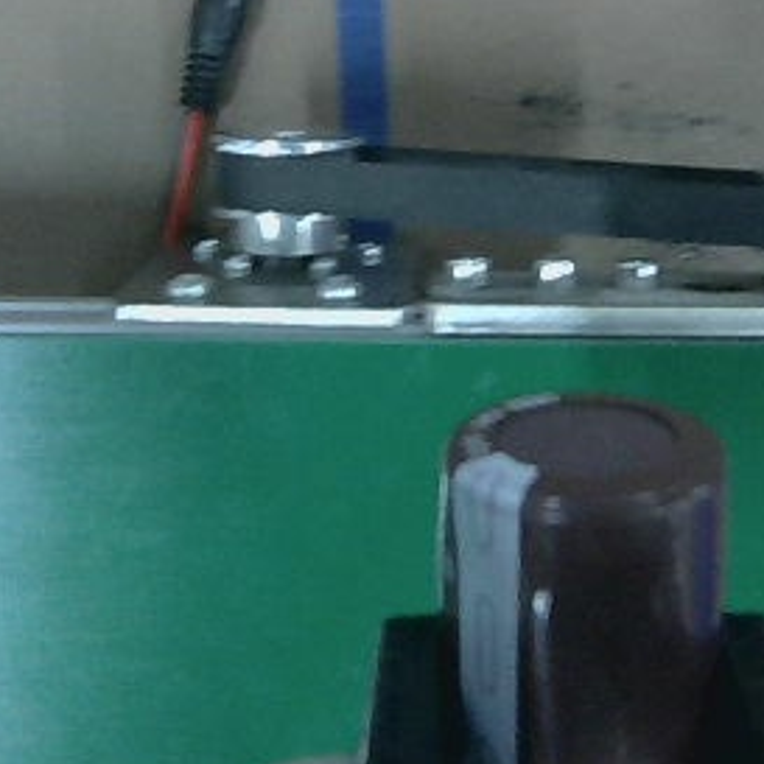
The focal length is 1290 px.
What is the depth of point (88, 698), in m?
0.199
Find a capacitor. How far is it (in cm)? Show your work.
Location: (586, 502)
Edges: (457, 640), (717, 640)
Apparent span = 717 - 457 = 260 px
True span ≈ 2.6 cm
Distance = focal length · true span / apparent span = 1290 · 2.6 / 260 = 12.9 cm
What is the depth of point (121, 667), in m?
0.199
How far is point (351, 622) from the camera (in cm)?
19.8
